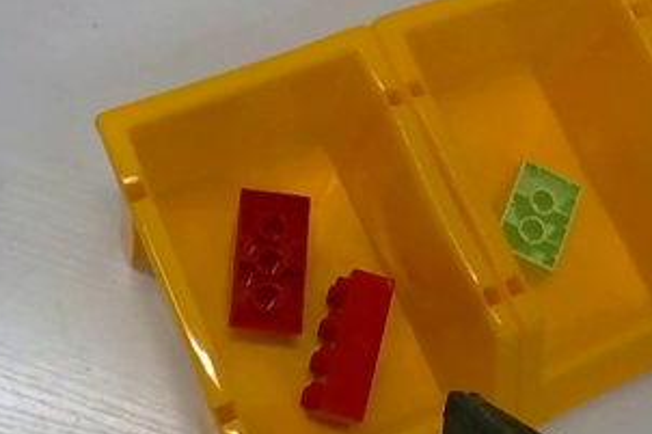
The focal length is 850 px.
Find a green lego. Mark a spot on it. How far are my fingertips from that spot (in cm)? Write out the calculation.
Where the fingertips would meet: at (207, 407), depth: about 14.9 cm
Green lego: at (540, 206), depth: about 40.3 cm
Ahead = object depth - fingertip depth = 40.3 - 14.9 = 25.4 cm
Right of the fingertips: about 14.8 cm
Down from the fingertips: about -6.7 cm
Distance = sqrt(ahead^2 + right^2 + down^2) = sqrt(25.4^2 + 14.8^2 + (-6.7)^2) = 30.2 cm
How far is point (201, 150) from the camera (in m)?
0.355
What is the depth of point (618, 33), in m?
0.368
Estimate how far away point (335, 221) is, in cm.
40.0
